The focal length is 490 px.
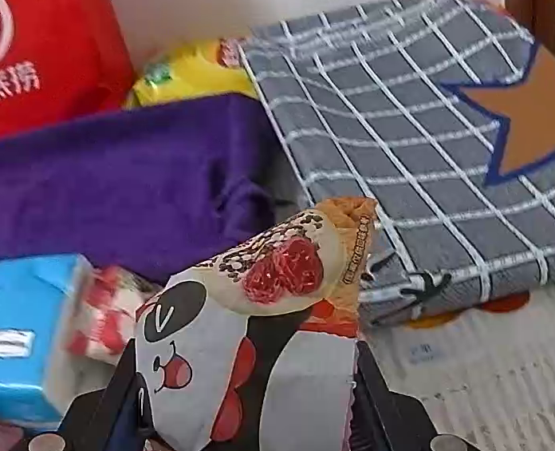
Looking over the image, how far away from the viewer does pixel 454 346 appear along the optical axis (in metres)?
0.236

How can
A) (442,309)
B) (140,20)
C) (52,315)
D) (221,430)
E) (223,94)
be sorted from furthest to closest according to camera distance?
(140,20)
(223,94)
(442,309)
(52,315)
(221,430)

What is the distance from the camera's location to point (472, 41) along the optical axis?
1.293 feet

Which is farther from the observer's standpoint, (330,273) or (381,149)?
(381,149)

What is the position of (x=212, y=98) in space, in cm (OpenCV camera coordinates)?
(-5.5, -11.0, 41.2)

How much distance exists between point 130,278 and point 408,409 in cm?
19.1

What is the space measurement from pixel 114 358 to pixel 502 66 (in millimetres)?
375

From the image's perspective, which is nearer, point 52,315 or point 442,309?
point 52,315

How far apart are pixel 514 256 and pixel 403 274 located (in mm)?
68

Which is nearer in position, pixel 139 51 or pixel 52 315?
pixel 52 315

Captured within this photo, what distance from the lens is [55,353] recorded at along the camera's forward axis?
198 millimetres

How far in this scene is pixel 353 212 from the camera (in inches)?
4.22

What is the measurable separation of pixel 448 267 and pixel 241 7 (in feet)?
1.283

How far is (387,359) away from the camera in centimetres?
23.7

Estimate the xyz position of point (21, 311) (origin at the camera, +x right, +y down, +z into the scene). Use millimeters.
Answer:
(-122, 41, 210)

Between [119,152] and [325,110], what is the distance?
188 millimetres

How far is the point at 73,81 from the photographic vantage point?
405mm

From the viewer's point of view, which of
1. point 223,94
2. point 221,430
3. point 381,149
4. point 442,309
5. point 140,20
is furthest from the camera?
point 140,20

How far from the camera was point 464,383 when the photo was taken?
8.62 inches

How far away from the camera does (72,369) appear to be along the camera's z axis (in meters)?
0.209

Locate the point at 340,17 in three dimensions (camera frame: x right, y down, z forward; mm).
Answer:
(64, -204, 451)

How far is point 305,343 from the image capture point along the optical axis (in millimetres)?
88
